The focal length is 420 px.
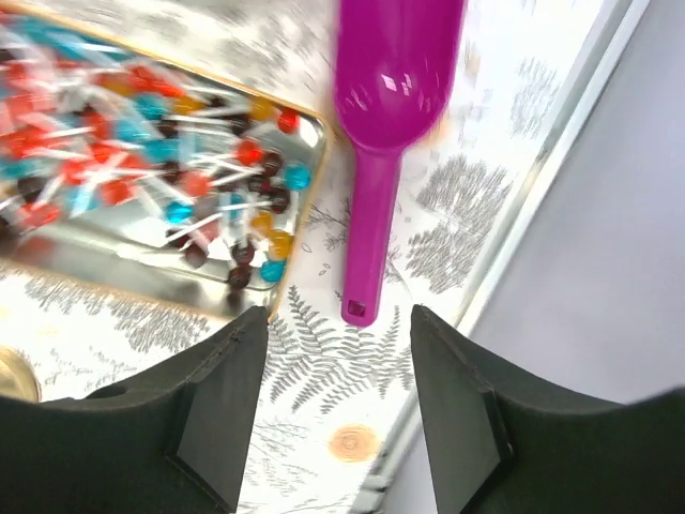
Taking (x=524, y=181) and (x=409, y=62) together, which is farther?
(x=524, y=181)

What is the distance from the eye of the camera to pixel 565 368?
24.4cm

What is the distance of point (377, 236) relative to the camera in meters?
0.230

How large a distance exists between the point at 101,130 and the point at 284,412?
21.8 centimetres

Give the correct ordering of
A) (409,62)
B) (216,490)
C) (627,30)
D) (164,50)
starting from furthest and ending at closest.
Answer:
(627,30)
(164,50)
(409,62)
(216,490)

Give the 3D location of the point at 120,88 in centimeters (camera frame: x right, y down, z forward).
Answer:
(-11.1, -8.7, 20.8)

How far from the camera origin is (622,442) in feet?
0.141

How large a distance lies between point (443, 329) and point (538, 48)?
20.7cm

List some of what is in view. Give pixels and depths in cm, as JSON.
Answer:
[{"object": "purple plastic scoop", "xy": [377, 162], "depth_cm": 21.3}, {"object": "rectangular metal tray", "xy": [118, 262], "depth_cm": 25.6}, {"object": "red-blue-white wrapped candies", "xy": [139, 150], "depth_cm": 22.2}]

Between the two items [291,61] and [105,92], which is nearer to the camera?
[105,92]

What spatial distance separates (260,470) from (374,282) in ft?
0.620

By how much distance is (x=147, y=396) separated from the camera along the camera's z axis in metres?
0.071

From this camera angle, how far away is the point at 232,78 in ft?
0.750

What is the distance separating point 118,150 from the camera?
221mm

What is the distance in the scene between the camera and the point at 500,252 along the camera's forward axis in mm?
291

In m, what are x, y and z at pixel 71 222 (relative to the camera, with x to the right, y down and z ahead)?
(-0.153, -0.022, 0.235)

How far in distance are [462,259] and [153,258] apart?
0.197 meters

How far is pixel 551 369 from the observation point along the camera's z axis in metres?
0.254
